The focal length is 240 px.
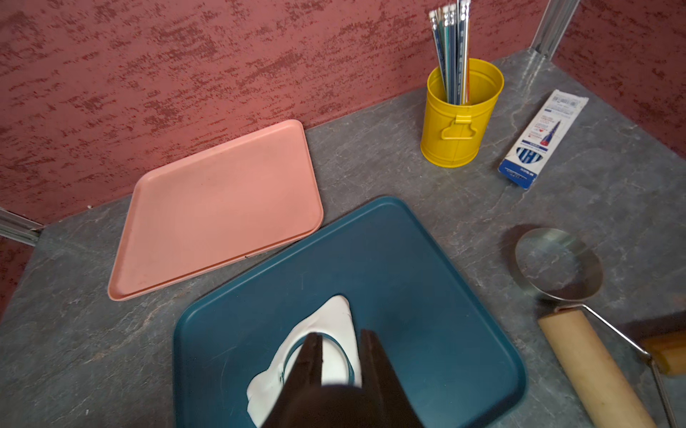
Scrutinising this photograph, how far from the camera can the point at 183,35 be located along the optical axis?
14.16 inches

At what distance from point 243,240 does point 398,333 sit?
0.898 ft

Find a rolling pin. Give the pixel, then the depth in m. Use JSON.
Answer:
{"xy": [589, 366], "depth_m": 0.218}

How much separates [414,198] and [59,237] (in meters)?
0.73

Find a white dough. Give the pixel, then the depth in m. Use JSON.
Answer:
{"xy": [338, 360], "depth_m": 0.283}

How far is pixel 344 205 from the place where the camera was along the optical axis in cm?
39.8

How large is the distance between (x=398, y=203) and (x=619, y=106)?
434mm

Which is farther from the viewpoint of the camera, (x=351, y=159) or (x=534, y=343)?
(x=351, y=159)

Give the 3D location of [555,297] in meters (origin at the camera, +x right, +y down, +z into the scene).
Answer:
(0.233, 0.089, 0.259)

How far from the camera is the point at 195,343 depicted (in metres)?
0.33

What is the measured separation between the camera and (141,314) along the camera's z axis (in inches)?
14.92

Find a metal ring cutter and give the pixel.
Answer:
(559,264)

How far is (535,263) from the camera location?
299mm

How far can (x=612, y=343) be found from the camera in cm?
24.9

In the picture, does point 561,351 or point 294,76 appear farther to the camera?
point 294,76

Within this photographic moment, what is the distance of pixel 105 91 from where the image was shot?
39.2cm

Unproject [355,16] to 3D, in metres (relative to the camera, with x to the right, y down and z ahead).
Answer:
(0.028, -0.297, 0.396)

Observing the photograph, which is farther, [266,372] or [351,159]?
[351,159]

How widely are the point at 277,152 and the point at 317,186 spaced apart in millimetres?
125

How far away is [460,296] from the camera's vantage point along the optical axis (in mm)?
295
